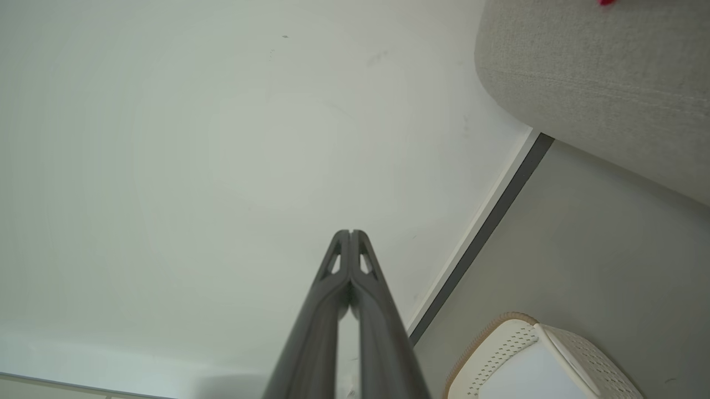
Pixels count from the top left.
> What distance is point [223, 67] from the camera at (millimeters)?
Around 482 mm.
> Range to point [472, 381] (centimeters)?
51.2 cm, roughly.
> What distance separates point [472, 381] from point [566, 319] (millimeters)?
Roughly 209 mm.
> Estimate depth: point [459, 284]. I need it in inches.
I'd estimate 31.6 in.
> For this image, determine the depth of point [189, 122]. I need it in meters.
It's about 0.526 m away.
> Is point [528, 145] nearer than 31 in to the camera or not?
yes
